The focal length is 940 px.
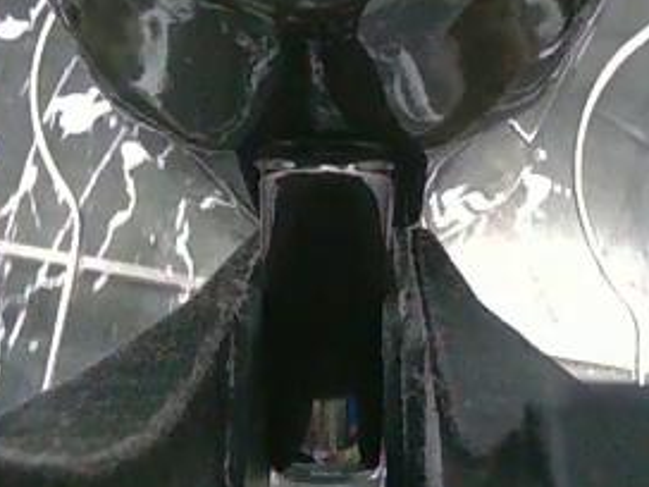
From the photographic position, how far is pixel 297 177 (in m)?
0.122

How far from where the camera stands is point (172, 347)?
95mm

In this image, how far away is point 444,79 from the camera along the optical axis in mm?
112

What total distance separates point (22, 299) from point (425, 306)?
0.161 meters

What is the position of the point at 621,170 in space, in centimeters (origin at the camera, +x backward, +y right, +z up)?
(-23.4, 7.6, 1.9)

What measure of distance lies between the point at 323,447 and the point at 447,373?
0.147 ft

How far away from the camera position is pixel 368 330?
0.416 ft

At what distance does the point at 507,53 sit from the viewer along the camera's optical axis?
0.367ft

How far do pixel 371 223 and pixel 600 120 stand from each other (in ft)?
0.433

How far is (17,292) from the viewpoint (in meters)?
0.241

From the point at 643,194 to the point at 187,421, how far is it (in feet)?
0.605

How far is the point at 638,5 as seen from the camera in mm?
237

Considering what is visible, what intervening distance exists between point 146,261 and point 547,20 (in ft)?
0.495

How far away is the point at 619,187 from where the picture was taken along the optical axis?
23.4cm

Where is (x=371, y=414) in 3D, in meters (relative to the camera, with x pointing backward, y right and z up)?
(-0.127, 0.006, -0.022)

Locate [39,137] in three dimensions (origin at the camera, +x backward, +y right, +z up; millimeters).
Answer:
(-244, -73, 28)

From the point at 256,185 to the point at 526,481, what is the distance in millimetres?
94

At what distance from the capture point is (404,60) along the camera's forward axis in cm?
10.7
